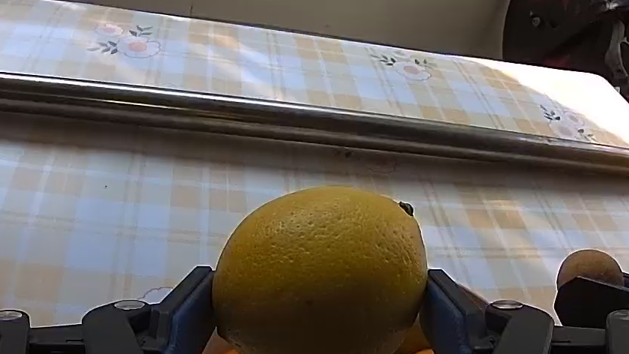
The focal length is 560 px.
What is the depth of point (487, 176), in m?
0.446
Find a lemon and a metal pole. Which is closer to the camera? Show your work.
Lemon: at (320, 280), depth ≈ 12.3 cm
Metal pole: at (224, 115), depth ≈ 39.1 cm
Comparison: 12.3 < 39.1
Answer: lemon
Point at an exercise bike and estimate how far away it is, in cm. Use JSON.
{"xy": [578, 10], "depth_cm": 122.9}
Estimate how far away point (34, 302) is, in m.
0.260
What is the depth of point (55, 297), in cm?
26.7
